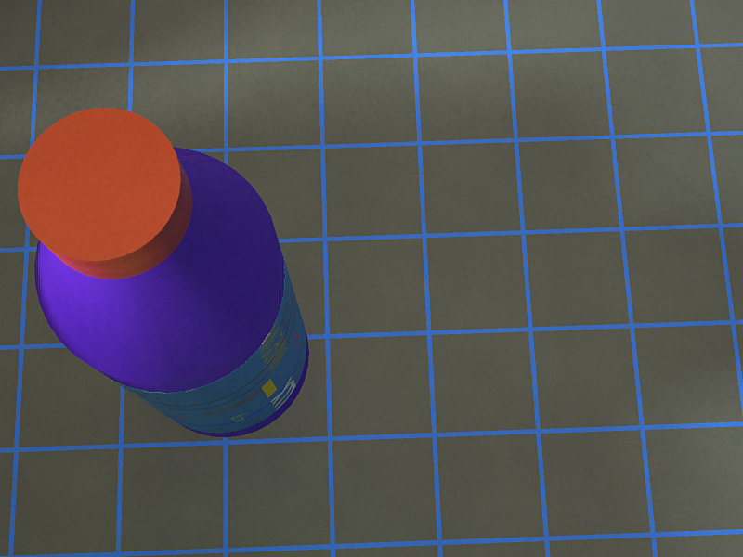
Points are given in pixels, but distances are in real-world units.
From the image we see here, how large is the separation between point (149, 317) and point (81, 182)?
37 mm

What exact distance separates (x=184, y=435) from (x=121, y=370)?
124mm

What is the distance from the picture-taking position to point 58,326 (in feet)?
0.76

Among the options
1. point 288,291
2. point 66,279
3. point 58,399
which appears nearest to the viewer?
point 66,279

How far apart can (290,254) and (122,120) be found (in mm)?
176

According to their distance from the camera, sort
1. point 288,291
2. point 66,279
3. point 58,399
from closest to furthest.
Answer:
point 66,279
point 288,291
point 58,399

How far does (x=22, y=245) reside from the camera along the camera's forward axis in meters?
0.37

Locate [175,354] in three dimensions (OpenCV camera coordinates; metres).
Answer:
(-0.043, 0.017, 0.226)

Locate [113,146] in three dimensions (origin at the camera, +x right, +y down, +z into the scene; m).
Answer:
(-0.048, -0.025, 0.191)

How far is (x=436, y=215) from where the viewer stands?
370mm

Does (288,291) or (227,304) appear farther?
(288,291)

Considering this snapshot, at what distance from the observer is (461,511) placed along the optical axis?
1.126 feet

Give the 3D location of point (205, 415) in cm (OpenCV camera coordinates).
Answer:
(-4.7, 3.9, 29.3)

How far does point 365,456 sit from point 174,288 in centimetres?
15.4

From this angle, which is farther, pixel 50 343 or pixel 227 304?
pixel 50 343

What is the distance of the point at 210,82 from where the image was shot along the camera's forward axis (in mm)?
383

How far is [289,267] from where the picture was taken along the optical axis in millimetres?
365

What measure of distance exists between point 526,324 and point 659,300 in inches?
1.90

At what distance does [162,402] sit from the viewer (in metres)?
0.27

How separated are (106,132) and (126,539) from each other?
190 millimetres

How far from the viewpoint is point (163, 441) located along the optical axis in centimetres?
34.9

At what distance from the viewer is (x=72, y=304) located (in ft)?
0.72
